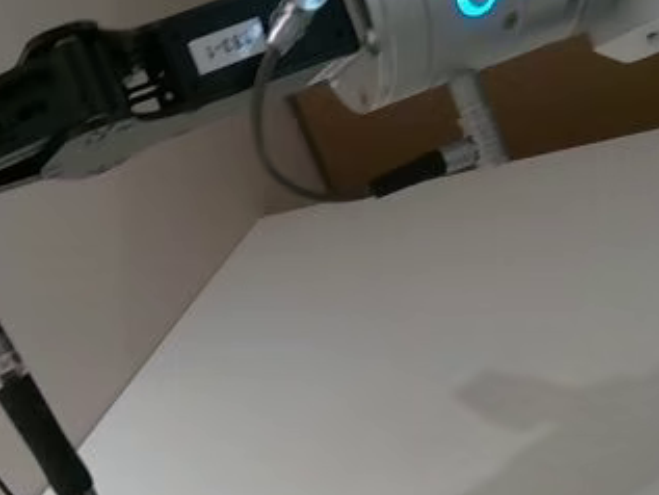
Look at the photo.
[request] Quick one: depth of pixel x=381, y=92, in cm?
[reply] 25.4 cm
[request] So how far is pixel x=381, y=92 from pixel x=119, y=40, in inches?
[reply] 3.2 in
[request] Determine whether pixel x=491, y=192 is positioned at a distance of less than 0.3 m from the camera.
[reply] No
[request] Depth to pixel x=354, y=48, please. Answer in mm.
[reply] 245 mm
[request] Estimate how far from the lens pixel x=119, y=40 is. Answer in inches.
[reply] 8.5 in
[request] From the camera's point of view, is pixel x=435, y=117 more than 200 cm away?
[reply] No
